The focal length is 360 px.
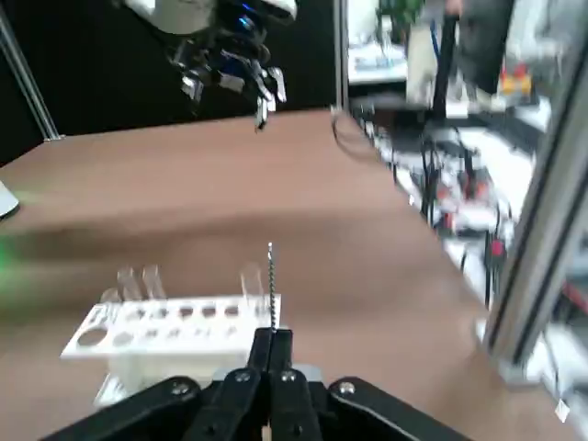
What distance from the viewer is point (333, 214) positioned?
73.7 cm

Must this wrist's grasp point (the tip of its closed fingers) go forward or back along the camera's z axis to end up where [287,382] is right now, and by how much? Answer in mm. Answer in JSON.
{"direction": "back", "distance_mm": 50}

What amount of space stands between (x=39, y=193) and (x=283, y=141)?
2.313 feet

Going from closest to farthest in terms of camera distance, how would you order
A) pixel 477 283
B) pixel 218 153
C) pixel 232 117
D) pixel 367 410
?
pixel 367 410 → pixel 477 283 → pixel 218 153 → pixel 232 117

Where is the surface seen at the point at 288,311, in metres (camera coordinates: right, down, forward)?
(-0.011, 0.130, 0.514)

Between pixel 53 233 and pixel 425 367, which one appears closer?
pixel 425 367

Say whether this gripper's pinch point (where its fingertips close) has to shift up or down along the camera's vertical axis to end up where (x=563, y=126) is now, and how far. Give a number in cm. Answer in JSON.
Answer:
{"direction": "up", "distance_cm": 13.0}

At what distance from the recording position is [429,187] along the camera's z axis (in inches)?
28.78

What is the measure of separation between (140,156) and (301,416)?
1180 mm

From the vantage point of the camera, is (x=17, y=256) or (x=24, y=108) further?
(x=24, y=108)

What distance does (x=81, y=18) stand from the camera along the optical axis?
1208 mm

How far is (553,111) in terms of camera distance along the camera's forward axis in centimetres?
28.6

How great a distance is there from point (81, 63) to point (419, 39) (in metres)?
1.27

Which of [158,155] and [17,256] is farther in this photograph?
[158,155]

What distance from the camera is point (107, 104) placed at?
53.58 inches

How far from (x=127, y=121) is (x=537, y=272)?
4.780ft

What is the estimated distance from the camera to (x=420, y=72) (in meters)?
1.41

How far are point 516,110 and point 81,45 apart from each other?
1522 millimetres

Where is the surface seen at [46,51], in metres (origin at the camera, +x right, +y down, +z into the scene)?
(-0.886, -0.606, 1.257)

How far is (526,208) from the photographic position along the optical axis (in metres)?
0.33

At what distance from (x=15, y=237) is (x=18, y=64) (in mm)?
866

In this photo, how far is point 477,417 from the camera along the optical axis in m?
0.37

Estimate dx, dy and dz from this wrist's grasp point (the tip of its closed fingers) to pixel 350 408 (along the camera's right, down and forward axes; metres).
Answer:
(0.023, -0.004, -0.060)

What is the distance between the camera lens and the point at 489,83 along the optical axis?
89.2 cm

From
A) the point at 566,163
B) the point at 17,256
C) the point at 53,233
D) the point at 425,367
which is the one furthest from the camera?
the point at 53,233

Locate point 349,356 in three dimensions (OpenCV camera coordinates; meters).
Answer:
(0.068, 0.168, 0.441)

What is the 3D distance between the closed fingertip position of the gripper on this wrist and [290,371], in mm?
45
